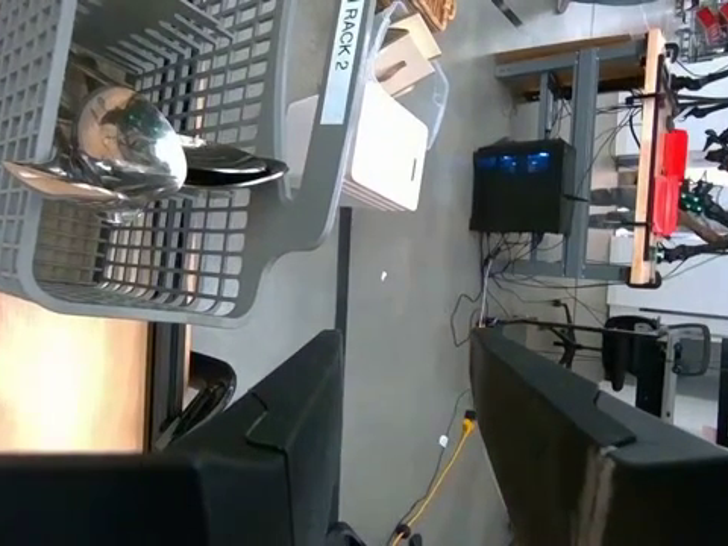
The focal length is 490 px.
Which way should you move, and how far in each direction, so you point directly at the caddy @ (0,225) in centimetres? Answer in a sentence.
The planar move that aligns the end effector with the caddy @ (0,225) is 16.4 centimeters to the left and 0.1 centimeters up.
how far forward along the tool axis is the caddy @ (0,225) relative to the finger tips
(in centimetres) Answer in a sentence.
Counting only the direction the gripper points, the caddy @ (0,225) is ahead of the jaw tips by 10.8 centimeters.
